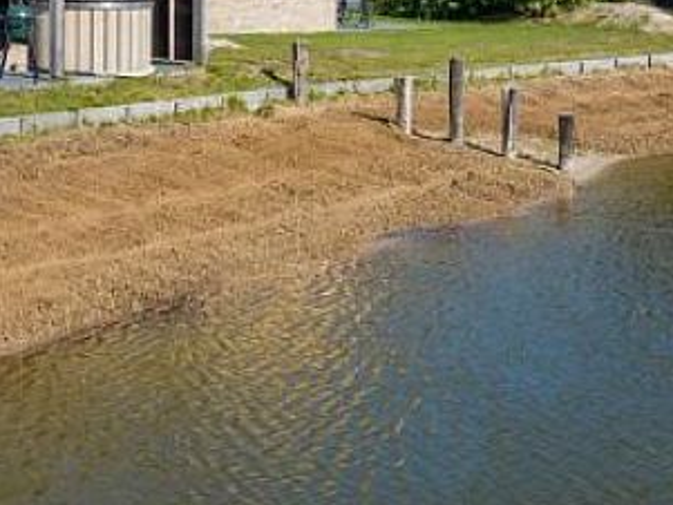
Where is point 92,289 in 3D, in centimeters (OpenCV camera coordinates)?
(-250, 37, 2063)

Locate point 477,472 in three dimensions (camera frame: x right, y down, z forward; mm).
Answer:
(1069, 1669, 15053)

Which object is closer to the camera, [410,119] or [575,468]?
[575,468]

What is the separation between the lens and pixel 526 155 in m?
30.5

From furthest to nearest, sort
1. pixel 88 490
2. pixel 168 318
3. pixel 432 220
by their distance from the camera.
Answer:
pixel 432 220 → pixel 168 318 → pixel 88 490

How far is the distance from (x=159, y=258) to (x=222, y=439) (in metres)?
6.56

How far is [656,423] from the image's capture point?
642 inches

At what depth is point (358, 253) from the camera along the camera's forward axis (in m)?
23.5

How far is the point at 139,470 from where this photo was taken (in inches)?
595

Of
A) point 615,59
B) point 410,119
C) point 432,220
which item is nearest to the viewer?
point 432,220

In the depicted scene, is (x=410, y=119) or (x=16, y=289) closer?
(x=16, y=289)

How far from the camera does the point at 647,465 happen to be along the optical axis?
597 inches

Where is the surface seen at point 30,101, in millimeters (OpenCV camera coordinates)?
(-4425, -2192, 29004)

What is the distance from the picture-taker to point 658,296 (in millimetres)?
21496

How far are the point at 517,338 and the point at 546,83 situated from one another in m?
17.4

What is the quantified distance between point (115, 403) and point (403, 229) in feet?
28.8

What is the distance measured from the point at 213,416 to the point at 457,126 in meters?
14.6

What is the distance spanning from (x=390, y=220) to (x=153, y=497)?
1130 centimetres

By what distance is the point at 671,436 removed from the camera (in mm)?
15906

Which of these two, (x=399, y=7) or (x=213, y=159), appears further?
(x=399, y=7)

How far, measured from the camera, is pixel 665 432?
52.6 ft

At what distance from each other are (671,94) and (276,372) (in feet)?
68.7

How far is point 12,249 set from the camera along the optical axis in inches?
853
